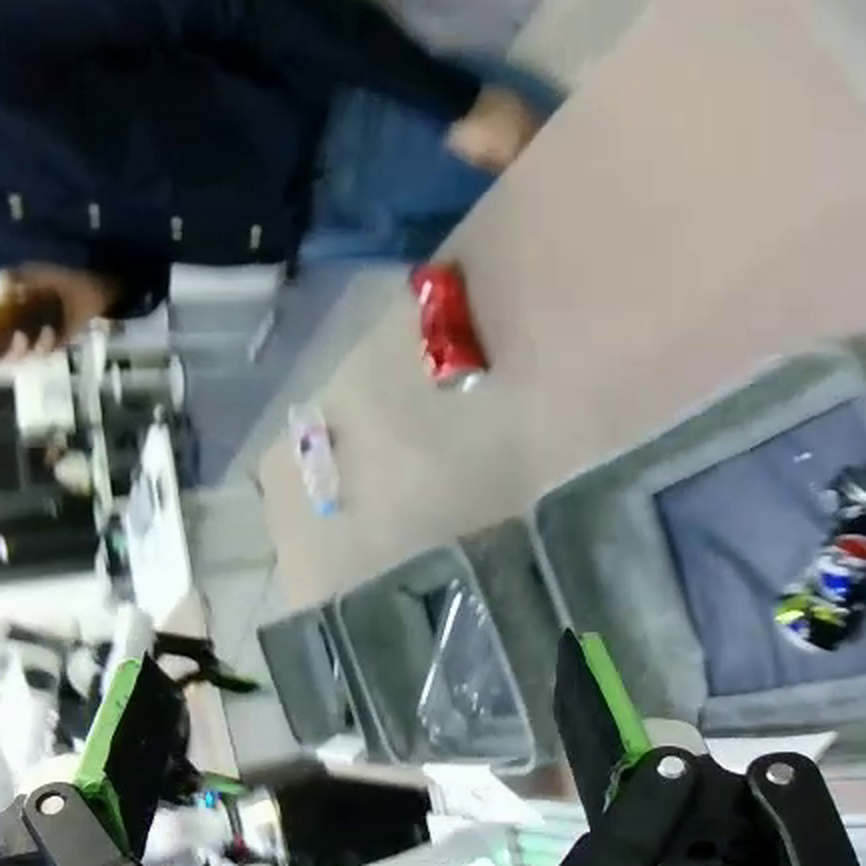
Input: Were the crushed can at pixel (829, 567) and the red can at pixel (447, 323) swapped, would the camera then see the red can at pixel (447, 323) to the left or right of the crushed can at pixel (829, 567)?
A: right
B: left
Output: A
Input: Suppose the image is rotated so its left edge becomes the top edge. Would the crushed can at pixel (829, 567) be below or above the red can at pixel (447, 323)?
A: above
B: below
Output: B
